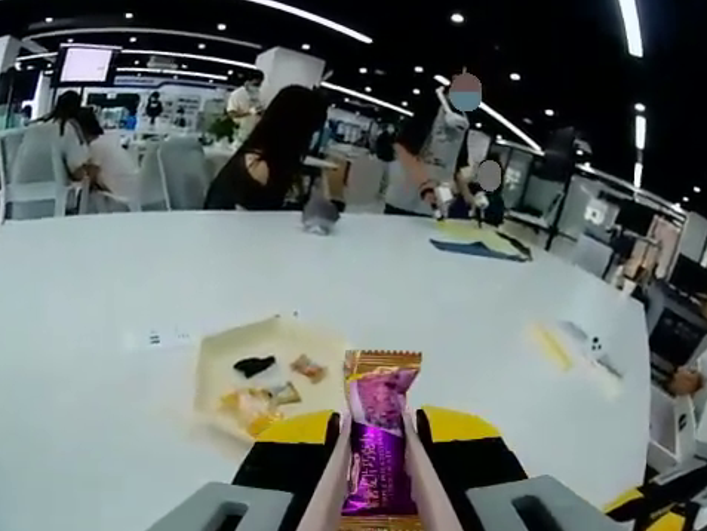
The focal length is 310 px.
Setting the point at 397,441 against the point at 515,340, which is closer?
the point at 397,441

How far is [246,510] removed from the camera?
0.162ft

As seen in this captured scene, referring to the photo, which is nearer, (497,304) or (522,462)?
(522,462)

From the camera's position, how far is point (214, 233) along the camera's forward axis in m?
0.742

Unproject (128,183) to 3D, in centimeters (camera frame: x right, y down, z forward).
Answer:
(-129.1, -46.2, 141.0)

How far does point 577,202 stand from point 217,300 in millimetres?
5994

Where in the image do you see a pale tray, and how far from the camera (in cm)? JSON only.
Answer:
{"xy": [221, 352], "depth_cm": 35.8}

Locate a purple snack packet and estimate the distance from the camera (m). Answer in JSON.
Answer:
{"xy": [380, 451], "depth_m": 0.093}

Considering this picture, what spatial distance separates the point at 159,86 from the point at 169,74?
28.6 centimetres

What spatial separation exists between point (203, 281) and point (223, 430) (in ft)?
1.063

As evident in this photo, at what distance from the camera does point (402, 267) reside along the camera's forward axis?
81.1 cm

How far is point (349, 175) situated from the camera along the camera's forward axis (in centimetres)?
446.3

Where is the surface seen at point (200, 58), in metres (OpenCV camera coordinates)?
(-2.854, -3.751, 4.336)

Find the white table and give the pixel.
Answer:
[65, 359]

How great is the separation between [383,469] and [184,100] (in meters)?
6.153

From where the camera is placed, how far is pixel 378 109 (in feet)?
16.904

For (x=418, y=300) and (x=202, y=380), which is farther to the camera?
(x=418, y=300)

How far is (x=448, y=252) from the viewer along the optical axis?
3.408ft

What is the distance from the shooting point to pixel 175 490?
190mm

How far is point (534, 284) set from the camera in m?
0.950
